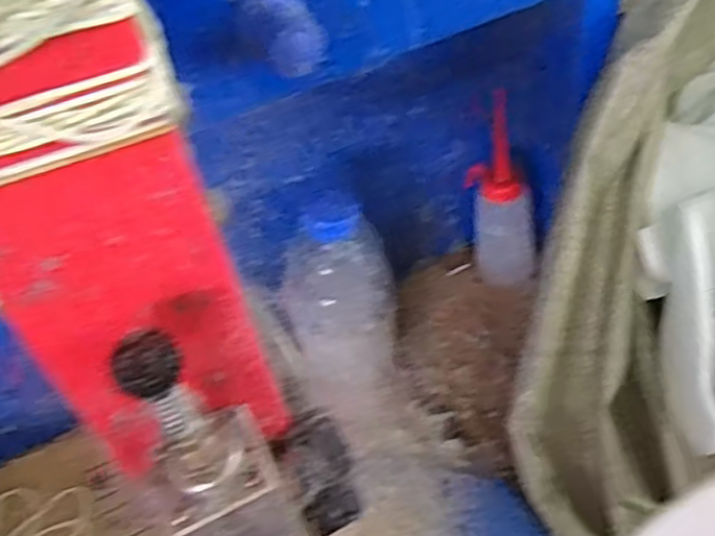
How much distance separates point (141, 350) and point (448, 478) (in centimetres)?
40.5

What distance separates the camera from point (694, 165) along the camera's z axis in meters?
0.58

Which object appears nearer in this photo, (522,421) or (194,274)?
(194,274)

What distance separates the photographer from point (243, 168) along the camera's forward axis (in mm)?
564

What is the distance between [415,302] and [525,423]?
21.8cm

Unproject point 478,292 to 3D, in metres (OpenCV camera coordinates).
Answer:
(0.111, 0.022, 0.683)

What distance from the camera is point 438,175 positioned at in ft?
2.19

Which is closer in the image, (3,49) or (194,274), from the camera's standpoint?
(3,49)

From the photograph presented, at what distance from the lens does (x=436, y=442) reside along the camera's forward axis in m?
0.58

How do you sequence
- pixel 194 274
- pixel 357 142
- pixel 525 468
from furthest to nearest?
1. pixel 357 142
2. pixel 525 468
3. pixel 194 274

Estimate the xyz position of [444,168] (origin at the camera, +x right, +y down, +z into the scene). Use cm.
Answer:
(7.7, -8.8, 66.3)

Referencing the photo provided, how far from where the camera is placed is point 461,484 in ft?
1.81

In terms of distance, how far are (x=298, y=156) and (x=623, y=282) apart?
0.26 m

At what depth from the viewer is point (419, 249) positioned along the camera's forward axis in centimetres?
70.2

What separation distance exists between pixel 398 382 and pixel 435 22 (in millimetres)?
308

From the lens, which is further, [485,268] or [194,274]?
[485,268]

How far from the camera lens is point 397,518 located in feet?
1.79

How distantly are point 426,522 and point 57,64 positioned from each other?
45.7 cm

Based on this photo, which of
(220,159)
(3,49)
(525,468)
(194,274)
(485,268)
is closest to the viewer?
(3,49)

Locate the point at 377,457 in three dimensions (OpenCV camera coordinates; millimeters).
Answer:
(16, 153, 604)

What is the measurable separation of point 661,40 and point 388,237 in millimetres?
296

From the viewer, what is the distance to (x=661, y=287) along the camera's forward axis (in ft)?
1.72

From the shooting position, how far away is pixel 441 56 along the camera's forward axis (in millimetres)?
589
